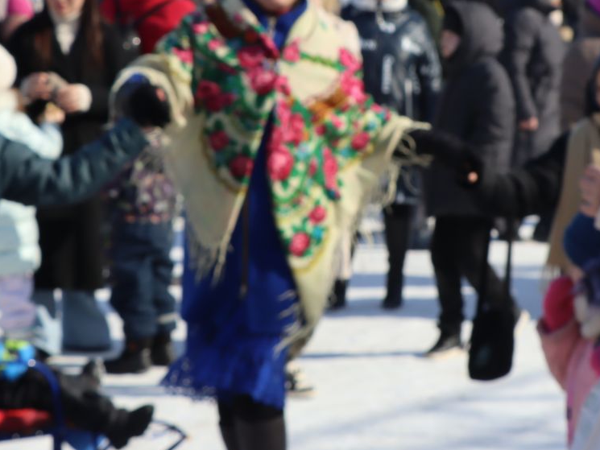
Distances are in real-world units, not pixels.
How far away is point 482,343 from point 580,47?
355 cm

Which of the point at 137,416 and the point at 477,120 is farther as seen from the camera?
the point at 477,120

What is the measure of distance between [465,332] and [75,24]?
96.5 inches

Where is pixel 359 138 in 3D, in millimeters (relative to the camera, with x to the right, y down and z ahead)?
(183, -267, 4489)

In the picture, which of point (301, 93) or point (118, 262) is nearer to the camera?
point (301, 93)

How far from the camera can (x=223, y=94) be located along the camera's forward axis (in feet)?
14.3

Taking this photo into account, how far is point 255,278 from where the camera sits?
14.3 ft

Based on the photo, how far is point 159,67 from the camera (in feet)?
14.2

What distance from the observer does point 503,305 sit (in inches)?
146

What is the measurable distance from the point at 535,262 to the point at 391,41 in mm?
2127

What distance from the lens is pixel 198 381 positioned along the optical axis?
4424 millimetres

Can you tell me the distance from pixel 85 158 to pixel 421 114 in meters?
3.82

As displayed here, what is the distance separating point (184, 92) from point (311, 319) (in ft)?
2.55

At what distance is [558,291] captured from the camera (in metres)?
3.53

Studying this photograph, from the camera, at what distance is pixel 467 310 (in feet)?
26.1

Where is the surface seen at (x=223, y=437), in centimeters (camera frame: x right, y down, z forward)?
(-23, 66, 462)

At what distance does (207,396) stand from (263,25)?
1131mm

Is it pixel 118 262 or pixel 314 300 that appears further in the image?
pixel 118 262

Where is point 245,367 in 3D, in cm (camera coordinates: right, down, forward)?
(-16, 42, 436)

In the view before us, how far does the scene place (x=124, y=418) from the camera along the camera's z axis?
5062 mm

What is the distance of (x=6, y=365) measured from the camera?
5098 millimetres
